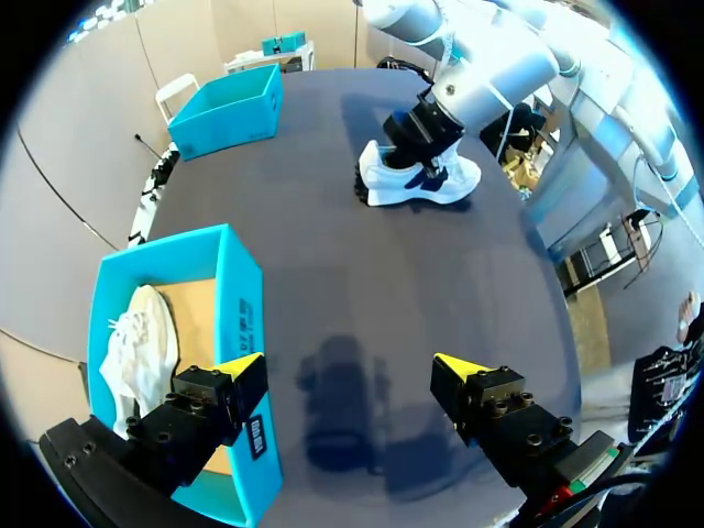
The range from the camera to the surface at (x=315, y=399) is 0.302 meters.
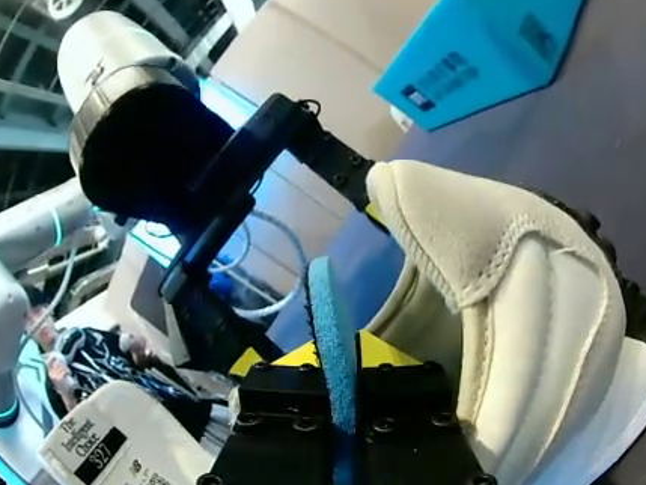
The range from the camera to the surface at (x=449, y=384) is 0.077 meters.
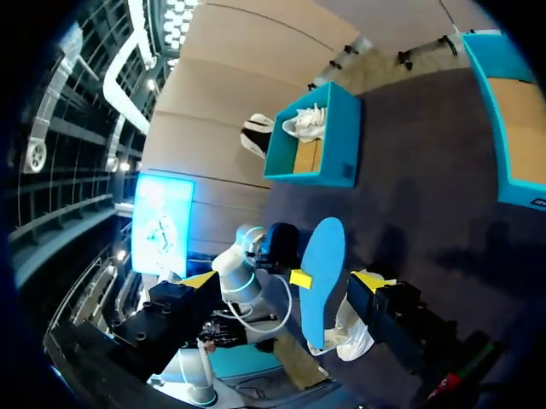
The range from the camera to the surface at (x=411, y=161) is 0.342 meters.
